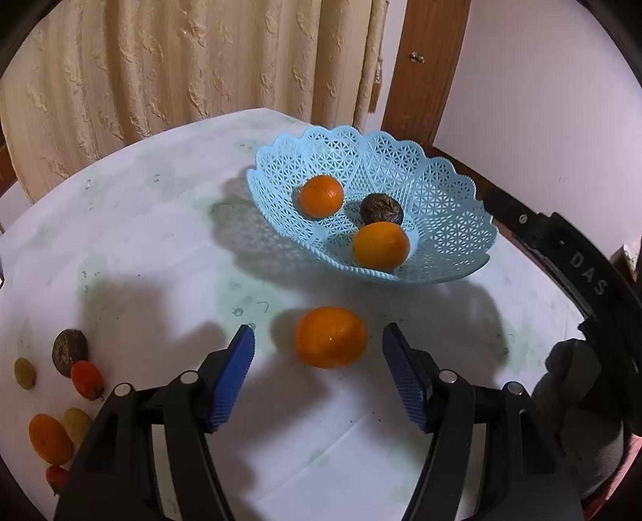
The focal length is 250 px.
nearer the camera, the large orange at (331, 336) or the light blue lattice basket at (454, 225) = The large orange.
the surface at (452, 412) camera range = 5.4 centimeters.
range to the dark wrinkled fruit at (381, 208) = 20.6 centimeters.
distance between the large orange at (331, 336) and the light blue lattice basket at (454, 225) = 17.1 centimeters.
